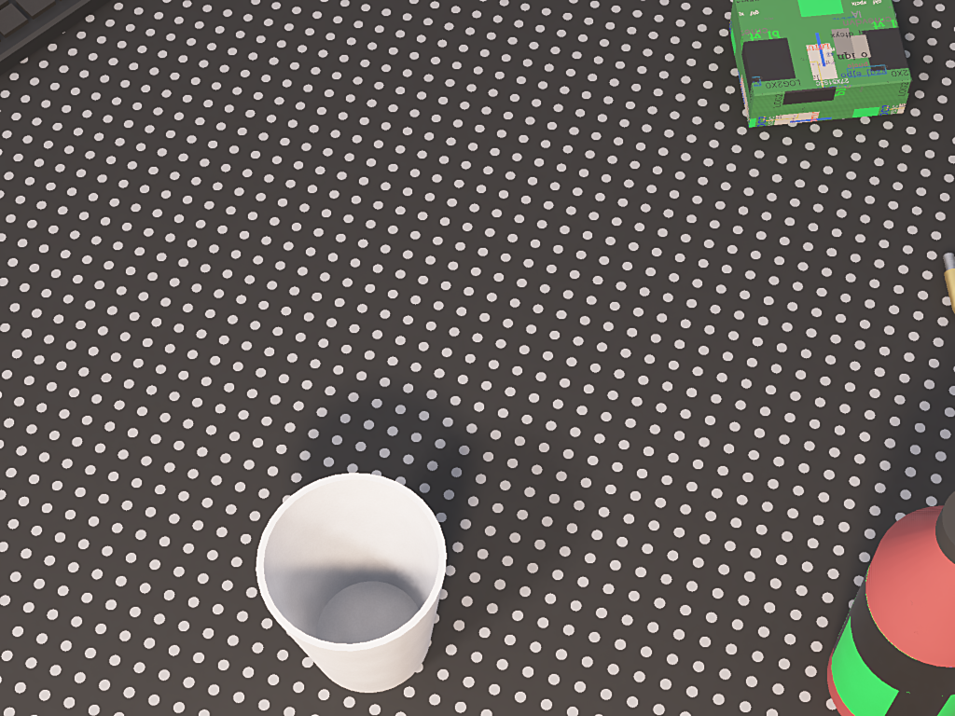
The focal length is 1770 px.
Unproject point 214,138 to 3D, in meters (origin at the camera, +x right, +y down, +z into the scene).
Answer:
(-0.144, -0.120, 0.968)

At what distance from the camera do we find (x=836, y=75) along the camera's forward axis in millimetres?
937

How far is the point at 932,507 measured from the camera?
0.70 m

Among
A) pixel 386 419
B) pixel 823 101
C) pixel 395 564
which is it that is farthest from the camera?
pixel 823 101

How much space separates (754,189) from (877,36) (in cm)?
10.7

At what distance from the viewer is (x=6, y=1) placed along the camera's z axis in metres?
1.00

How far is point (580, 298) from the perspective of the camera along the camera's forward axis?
913mm

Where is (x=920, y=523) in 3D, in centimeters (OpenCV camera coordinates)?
(17.2, 6.4, 68.4)

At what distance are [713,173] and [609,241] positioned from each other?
0.07 metres

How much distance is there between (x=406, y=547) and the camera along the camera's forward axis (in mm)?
799

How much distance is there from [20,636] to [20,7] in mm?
369

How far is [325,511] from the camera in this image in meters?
0.78

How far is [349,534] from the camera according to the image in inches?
31.57

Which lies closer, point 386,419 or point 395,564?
point 395,564

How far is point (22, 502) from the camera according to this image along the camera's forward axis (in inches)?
34.21

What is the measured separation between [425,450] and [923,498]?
0.797ft

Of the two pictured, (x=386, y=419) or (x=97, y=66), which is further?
(x=97, y=66)

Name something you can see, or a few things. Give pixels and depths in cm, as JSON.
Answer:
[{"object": "box", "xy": [818, 60], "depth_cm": 94.2}]
